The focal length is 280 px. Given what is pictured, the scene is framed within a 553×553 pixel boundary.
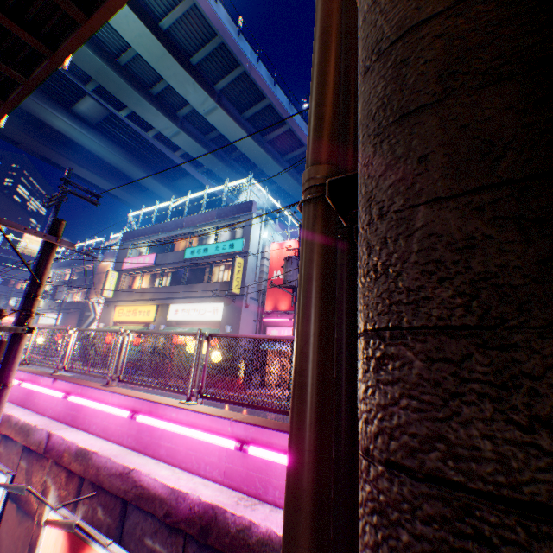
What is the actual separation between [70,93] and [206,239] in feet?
74.0

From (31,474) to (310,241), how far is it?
7548 mm

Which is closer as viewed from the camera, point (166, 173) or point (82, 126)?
point (82, 126)

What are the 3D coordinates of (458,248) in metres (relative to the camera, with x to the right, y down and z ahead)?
(0.53, -0.08, 0.81)

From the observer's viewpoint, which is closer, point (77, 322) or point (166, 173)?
point (77, 322)

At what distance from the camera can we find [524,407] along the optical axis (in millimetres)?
642

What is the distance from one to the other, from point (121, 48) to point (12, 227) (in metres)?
26.3

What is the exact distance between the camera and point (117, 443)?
5004mm

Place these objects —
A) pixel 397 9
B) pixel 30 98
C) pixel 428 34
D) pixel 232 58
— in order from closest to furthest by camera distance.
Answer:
1. pixel 428 34
2. pixel 397 9
3. pixel 232 58
4. pixel 30 98

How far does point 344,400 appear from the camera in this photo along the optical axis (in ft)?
5.41

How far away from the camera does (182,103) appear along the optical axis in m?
26.5

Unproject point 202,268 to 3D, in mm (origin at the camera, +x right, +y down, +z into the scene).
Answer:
(-5803, -645, 21719)

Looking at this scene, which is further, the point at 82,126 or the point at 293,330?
the point at 82,126

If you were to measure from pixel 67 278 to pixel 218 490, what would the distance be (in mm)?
46372

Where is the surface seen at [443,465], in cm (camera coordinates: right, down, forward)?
(42, 48, 70)

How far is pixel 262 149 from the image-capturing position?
29500 millimetres

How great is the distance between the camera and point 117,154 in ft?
112

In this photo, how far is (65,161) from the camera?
3600 centimetres

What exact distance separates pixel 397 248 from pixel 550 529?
73 cm

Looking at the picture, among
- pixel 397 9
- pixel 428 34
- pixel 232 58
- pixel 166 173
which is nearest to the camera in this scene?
pixel 428 34

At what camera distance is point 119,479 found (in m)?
4.03

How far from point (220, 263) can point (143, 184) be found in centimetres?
2697

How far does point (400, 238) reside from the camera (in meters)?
0.94
